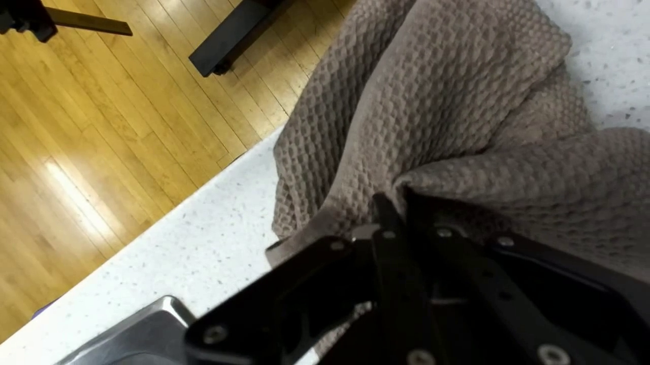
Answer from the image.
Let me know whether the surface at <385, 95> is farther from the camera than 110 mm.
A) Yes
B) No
A
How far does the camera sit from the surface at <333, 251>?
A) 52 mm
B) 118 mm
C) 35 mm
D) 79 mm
B
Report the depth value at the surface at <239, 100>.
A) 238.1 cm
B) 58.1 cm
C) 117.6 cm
C
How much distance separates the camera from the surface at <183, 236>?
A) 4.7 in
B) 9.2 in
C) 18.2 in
B
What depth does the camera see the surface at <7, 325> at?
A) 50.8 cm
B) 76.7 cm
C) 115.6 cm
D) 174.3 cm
D
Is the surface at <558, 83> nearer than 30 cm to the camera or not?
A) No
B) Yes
B
